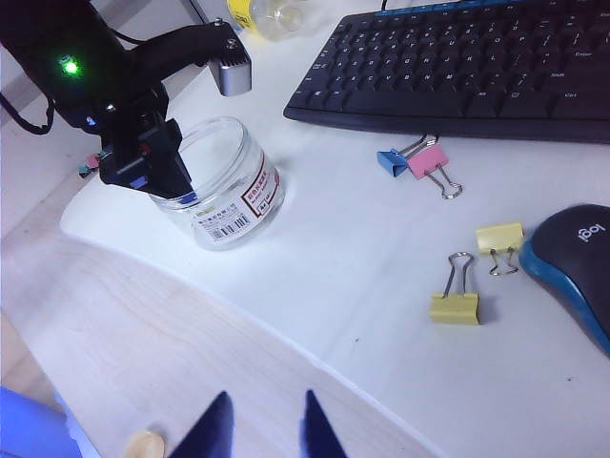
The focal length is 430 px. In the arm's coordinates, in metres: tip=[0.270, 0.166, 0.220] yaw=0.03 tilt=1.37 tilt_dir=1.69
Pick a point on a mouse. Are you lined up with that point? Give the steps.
Mouse: at (576, 263)
Spot straight below the gripper: below the picture
Gap right in the picture ~ 0.096 m
Gap up in the picture ~ 0.093 m
Picture right, in the arm's axes = (cos(yaw), sin(yaw)) = (cos(0.03), sin(0.03)) = (1.000, 0.030)
Picture up, in the arm's axes = (-sin(yaw), cos(yaw)) = (-0.030, 1.000)
Move = gap right * picture right + gap up * picture up = 0.096 * (1.000, 0.030) + 0.093 * (-0.030, 1.000) = (0.093, 0.096) m
Goal = tip + move = (0.270, 0.166) + (0.093, 0.096) = (0.363, 0.262) m
Distance to move = sqrt(0.093**2 + 0.096**2) = 0.134 m
Lined up (within 0.02 m)? 0.134 >= 0.02, so no
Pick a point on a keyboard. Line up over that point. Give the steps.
Keyboard: at (457, 58)
Spot straight below the gripper: below the picture
Gap right in the picture ~ 0.091 m
Gap up in the picture ~ 0.307 m
Picture right, in the arm's axes = (cos(yaw), sin(yaw)) = (cos(0.03), sin(0.03)) = (1.000, 0.030)
Picture up, in the arm's axes = (-sin(yaw), cos(yaw)) = (-0.030, 1.000)
Move = gap right * picture right + gap up * picture up = 0.091 * (1.000, 0.030) + 0.307 * (-0.030, 1.000) = (0.082, 0.310) m
Goal = tip + move = (0.270, 0.166) + (0.082, 0.310) = (0.352, 0.476) m
Distance to move = sqrt(0.082**2 + 0.310**2) = 0.321 m
Lined up already (within 0.02 m)? 0.321 >= 0.02, so no
